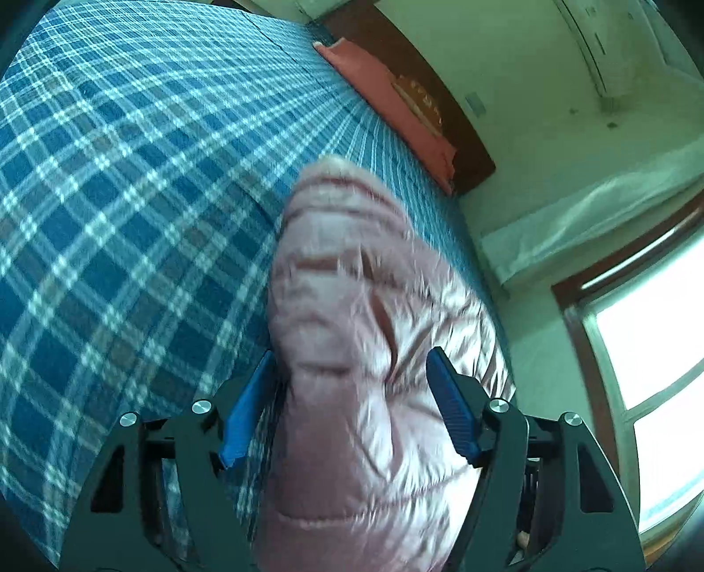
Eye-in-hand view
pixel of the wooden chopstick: can't see any wooden chopstick
